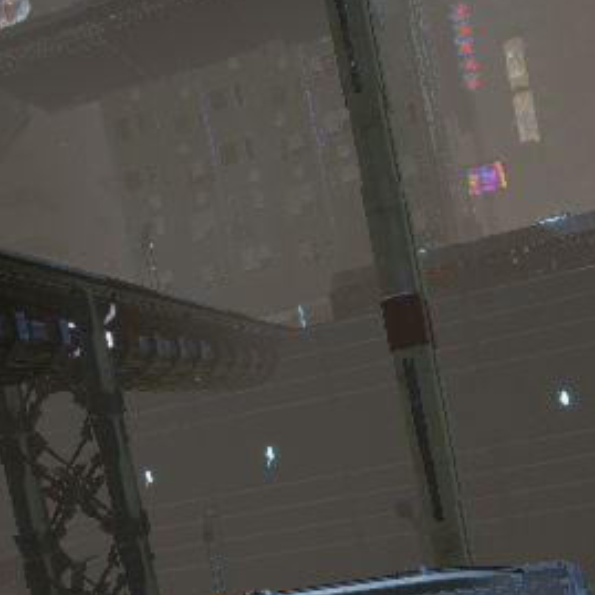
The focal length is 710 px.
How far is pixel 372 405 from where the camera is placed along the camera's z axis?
27934 millimetres

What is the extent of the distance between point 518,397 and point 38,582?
17.8 meters

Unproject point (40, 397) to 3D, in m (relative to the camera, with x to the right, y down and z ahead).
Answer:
(-6.23, 2.60, 18.22)

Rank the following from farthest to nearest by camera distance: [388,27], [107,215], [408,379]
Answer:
[107,215] > [388,27] > [408,379]

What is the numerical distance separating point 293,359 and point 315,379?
1239 mm

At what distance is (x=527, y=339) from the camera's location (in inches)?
1038

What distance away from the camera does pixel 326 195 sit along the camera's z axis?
3950 centimetres

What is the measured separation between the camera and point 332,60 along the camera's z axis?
41168 mm

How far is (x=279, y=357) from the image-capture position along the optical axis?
96.2 ft

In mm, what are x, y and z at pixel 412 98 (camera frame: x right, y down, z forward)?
(6475, -10334, 40910)

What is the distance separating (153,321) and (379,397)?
11.2m

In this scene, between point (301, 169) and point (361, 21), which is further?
point (301, 169)

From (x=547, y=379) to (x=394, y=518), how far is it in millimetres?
8143

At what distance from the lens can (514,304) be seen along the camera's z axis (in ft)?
87.8

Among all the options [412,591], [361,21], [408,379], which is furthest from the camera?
[361,21]

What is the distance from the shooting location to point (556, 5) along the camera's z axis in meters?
85.5

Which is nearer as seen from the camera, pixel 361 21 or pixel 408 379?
pixel 408 379

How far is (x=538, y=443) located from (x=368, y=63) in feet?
52.8

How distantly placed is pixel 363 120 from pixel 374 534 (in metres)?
17.5

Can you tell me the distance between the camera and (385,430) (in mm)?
27843

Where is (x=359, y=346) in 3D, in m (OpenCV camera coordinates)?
(2.55, 2.07, 28.43)

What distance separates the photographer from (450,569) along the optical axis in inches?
422

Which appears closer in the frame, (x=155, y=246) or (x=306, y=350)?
(x=306, y=350)
